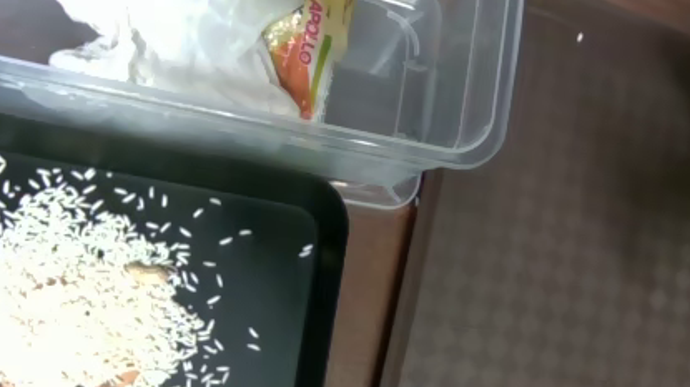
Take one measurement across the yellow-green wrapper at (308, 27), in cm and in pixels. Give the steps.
Actual size ≈ 3.4 cm
Endpoints: (282, 18), (346, 41)
Size in pixels = √((346 − 282)² + (41 − 18)²) = 68 px
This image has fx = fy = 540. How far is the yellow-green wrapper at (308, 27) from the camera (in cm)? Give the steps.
Depth = focal length × actual size ÷ size in pixels = 540 × 3.4 ÷ 68 = 27.0 cm
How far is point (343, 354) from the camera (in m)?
0.306
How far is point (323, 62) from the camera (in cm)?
28.2
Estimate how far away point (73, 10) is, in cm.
26.2
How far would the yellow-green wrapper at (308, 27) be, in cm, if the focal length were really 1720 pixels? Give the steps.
Depth = focal length × actual size ÷ size in pixels = 1720 × 3.4 ÷ 68 = 86.0 cm
